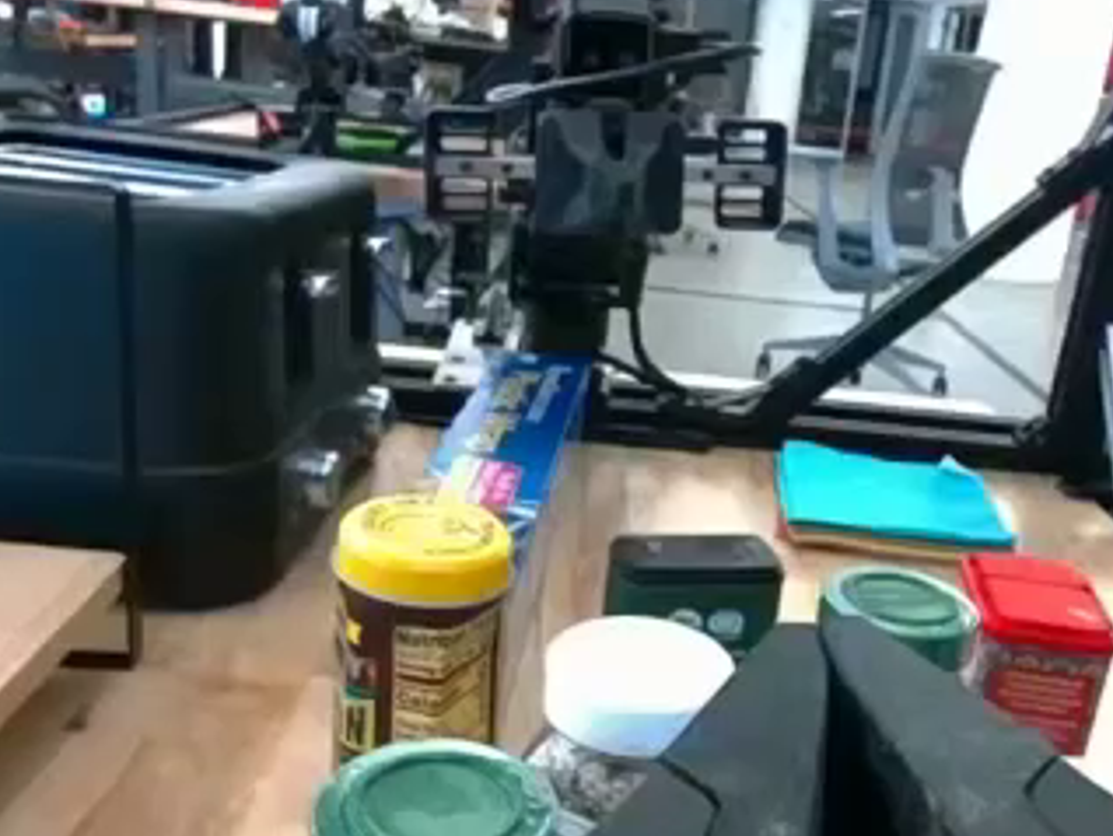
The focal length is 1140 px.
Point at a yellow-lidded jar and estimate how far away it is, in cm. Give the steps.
Position in the image: (428, 554)
Edges: (342, 628), (499, 625)
Apparent size = √((499 − 342)² + (628 − 625)²) = 157 px
Real size ≈ 4.4 cm
Distance from the camera = focal length × real size ÷ apparent size = 1140 × 4.4 ÷ 157 = 31.9 cm
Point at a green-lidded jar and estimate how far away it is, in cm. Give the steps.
Position in the image: (435, 809)
Edges: (316, 811), (554, 811)
Apparent size = 554 − 316 = 238 px
Real size ≈ 4.4 cm
Distance from the camera = focal length × real size ÷ apparent size = 1140 × 4.4 ÷ 238 = 21.1 cm
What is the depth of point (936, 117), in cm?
405.8
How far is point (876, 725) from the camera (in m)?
0.082
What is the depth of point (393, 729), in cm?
32.6
